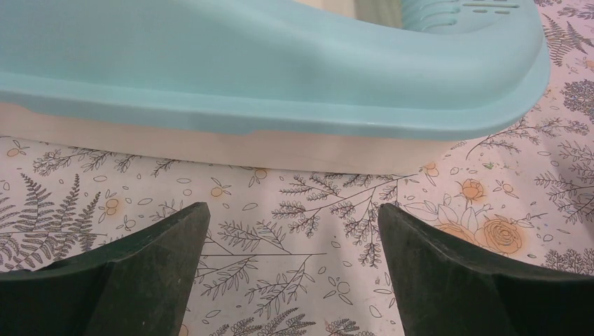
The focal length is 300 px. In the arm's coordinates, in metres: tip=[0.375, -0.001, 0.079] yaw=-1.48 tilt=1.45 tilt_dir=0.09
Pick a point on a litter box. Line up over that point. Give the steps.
Litter box: at (283, 84)
Going straight down, the gripper lands at: (292, 254)
Offset right in the picture ≈ -0.006 m
Offset up in the picture ≈ 0.051 m
Picture right, in the arm's axes = (cos(yaw), sin(yaw)) = (cos(-1.48), sin(-1.48)) = (0.091, -0.996)
Picture up, in the arm's axes = (-sin(yaw), cos(yaw)) = (0.996, 0.091)
Move = offset right × picture right + offset up × picture up = -0.006 × (0.091, -0.996) + 0.051 × (0.996, 0.091) = (0.050, 0.011) m
New position = tip + move = (0.375, -0.001) + (0.050, 0.011) = (0.425, 0.010) m
Length of the move = √(0.050² + 0.011²) = 0.051 m
Already lined up (within 0.02 m)? 0.051 ≥ 0.02, so no
